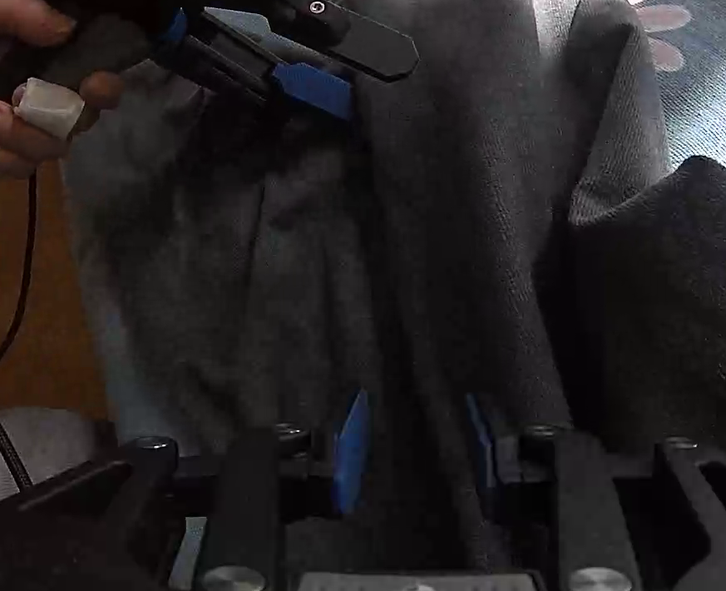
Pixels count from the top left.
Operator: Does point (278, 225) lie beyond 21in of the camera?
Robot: no
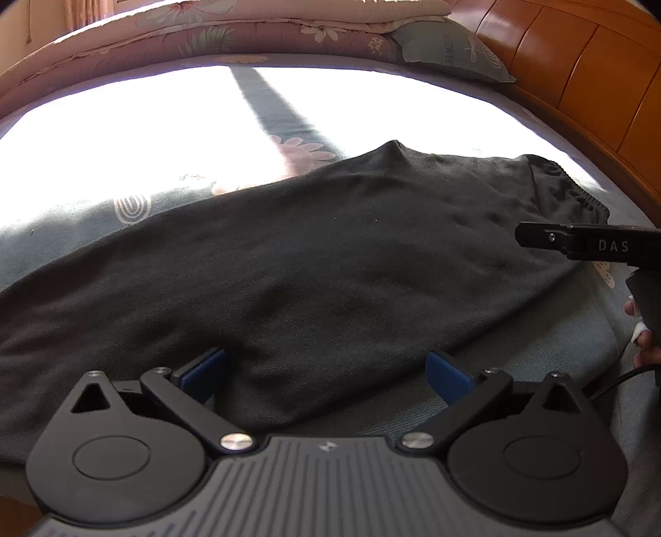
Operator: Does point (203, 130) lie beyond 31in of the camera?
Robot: no
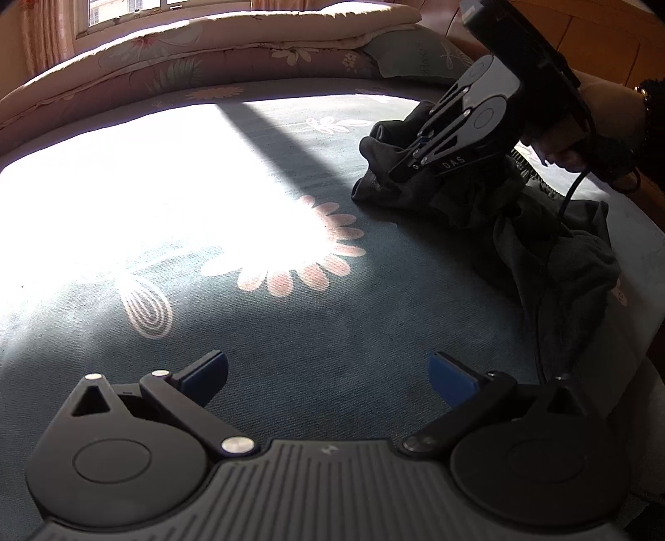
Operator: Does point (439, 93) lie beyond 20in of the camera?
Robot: yes
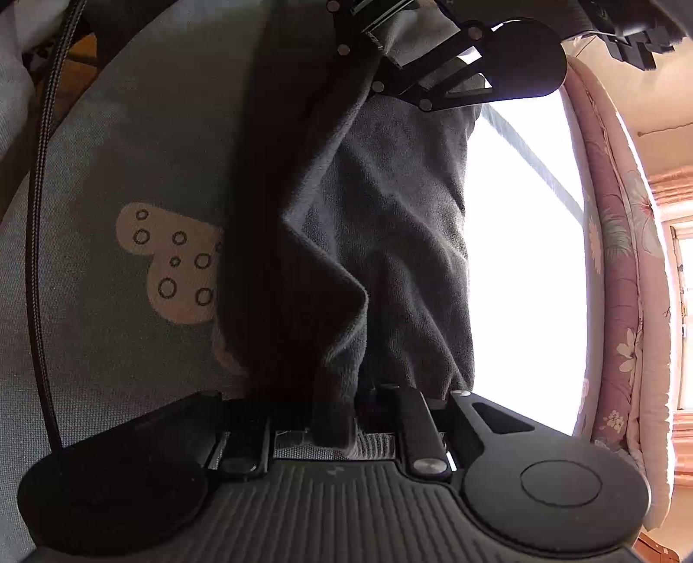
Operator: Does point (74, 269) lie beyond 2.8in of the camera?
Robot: yes
